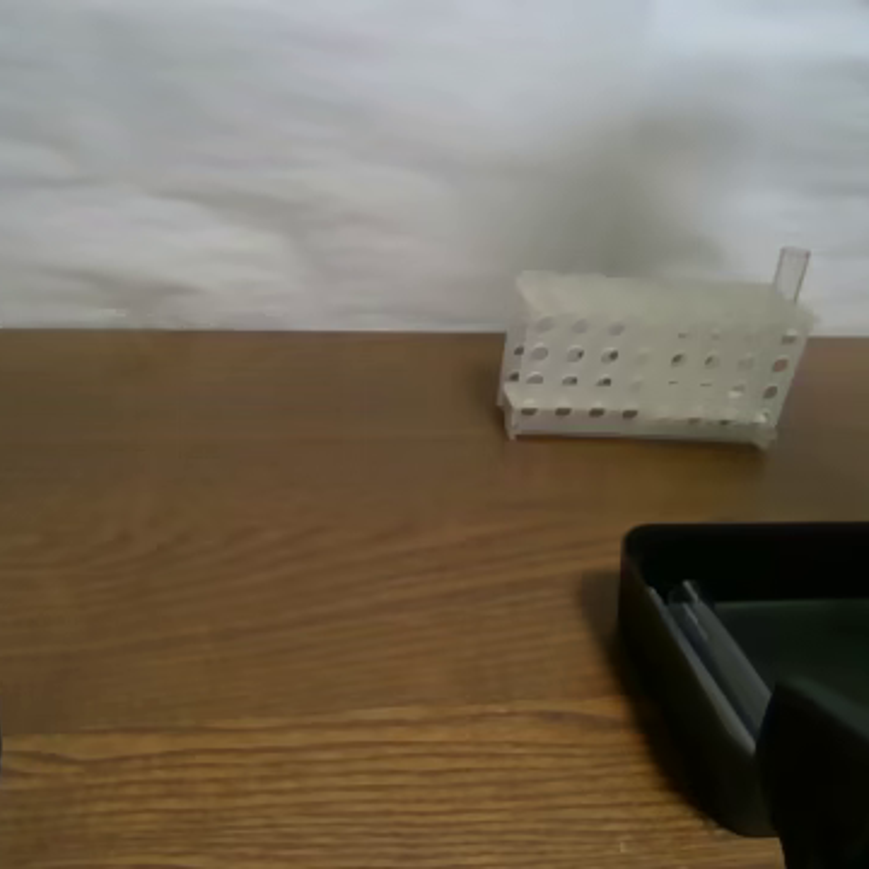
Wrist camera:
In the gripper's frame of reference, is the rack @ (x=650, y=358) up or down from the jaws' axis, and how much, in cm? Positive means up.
-9.7
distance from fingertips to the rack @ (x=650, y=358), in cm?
43.2
